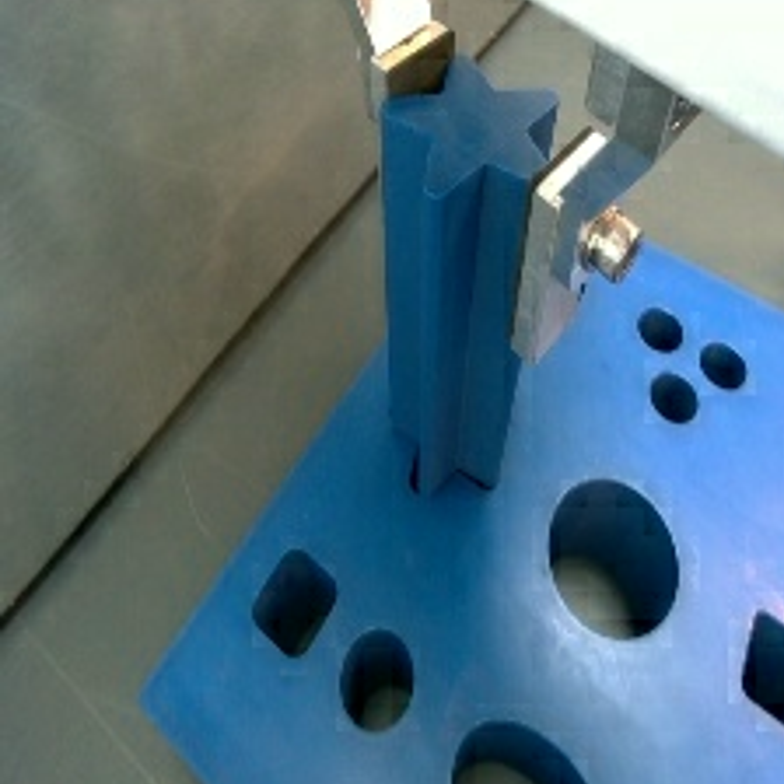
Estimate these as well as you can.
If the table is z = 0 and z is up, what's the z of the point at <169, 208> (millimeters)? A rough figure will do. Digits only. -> 52
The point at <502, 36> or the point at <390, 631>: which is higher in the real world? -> point at <390, 631>
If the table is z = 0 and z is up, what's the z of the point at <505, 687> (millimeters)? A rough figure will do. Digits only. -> 49
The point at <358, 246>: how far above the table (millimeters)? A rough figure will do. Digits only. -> 0
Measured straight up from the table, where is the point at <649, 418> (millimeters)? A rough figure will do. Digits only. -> 50
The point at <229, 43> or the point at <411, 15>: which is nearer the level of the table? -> point at <229, 43>
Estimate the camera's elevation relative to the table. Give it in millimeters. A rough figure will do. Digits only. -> 225
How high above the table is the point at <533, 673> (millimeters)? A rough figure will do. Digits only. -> 49
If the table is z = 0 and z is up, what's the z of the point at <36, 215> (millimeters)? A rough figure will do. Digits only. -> 74
